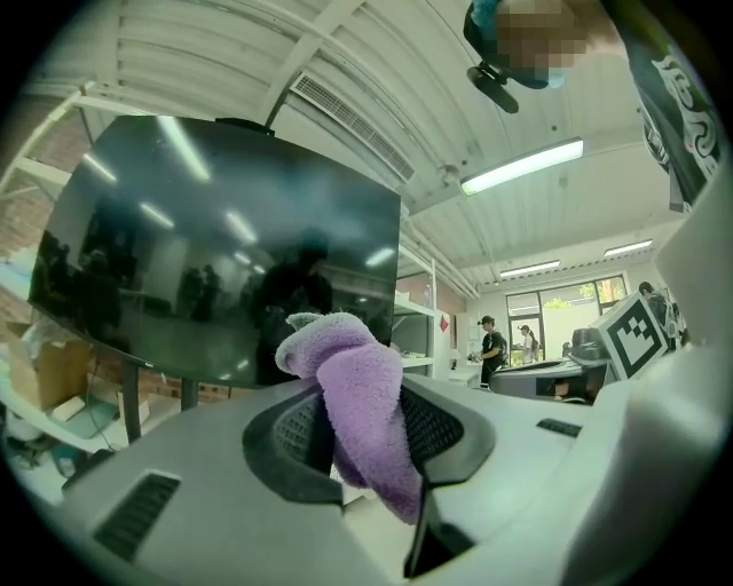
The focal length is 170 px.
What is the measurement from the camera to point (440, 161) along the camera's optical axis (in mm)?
1511

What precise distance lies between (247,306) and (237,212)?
0.775 ft

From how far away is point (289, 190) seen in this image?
0.422m

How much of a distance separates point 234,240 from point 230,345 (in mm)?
240

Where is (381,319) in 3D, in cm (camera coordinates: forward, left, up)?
(52.9, -4.8, -8.5)

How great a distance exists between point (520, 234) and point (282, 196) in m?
3.541

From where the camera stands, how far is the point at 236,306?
336mm

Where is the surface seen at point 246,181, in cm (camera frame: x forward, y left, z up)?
(36.3, 31.9, 29.8)

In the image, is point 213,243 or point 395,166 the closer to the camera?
point 213,243

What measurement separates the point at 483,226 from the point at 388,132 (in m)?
2.033

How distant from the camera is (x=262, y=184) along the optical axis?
0.386 meters

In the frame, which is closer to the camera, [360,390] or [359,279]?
[360,390]

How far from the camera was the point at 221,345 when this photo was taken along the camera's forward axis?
0.307 meters

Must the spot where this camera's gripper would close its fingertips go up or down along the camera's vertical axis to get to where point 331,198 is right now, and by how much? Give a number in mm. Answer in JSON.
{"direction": "up", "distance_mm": 341}

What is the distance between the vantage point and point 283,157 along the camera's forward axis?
41.9 centimetres

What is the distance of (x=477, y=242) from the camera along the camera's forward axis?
2.767 meters

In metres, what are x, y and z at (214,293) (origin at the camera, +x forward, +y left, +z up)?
(0.313, 0.336, -0.003)

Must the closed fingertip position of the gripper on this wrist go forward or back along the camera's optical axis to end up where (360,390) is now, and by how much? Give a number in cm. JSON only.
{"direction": "back", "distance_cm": 2.9}

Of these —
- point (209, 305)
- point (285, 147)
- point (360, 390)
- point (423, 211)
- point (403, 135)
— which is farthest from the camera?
point (423, 211)

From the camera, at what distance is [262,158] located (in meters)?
0.386

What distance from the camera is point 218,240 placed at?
323mm

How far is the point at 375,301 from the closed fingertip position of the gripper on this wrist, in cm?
41.4

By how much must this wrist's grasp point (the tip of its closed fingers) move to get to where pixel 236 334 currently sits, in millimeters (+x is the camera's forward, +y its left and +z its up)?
(218, 296, -41)

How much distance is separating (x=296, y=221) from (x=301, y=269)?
0.439 ft

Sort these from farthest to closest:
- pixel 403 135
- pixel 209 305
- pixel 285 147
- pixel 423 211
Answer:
pixel 423 211, pixel 403 135, pixel 285 147, pixel 209 305

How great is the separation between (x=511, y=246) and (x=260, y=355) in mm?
3961

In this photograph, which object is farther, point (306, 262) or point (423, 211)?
point (423, 211)
